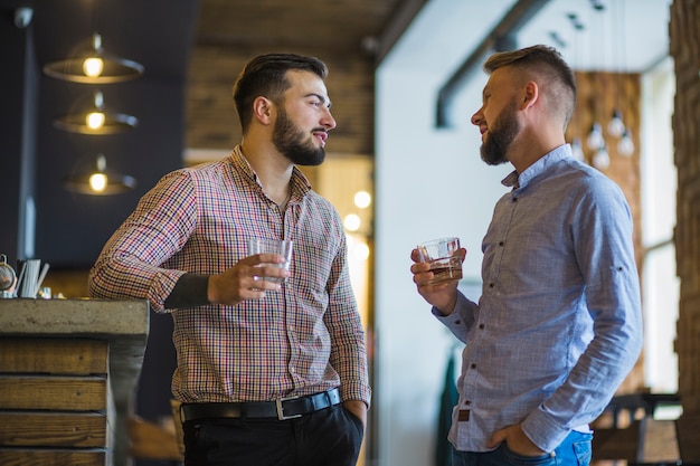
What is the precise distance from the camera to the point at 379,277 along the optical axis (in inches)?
439

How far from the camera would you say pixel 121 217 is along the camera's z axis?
9211 mm

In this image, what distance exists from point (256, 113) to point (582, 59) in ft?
28.8

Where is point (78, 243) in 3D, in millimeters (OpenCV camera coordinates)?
(-2250, 84, 9078)

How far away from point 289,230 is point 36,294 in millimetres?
709

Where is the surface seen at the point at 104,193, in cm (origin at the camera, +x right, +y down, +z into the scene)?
(-202, -32, 901)

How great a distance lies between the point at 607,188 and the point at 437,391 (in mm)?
8805

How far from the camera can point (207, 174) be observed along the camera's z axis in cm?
268

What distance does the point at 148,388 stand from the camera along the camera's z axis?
9.24 m

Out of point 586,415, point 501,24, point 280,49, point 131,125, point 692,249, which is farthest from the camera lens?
point 280,49

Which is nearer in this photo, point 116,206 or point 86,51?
point 86,51

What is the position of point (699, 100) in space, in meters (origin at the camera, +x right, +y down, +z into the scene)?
(1.64, -0.62, 5.13)

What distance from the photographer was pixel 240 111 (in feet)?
9.58

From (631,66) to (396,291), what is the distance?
337 centimetres

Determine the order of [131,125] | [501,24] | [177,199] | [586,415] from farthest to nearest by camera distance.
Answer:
[501,24] > [131,125] > [177,199] > [586,415]

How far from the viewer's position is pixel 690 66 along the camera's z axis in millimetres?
5250

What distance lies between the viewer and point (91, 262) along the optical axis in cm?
909

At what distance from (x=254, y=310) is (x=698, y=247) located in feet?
10.4

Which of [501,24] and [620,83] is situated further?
[620,83]

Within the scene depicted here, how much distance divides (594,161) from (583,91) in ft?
2.58

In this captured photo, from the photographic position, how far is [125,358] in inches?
114

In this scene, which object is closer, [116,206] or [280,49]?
[116,206]

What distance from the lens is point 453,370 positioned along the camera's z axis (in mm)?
9484
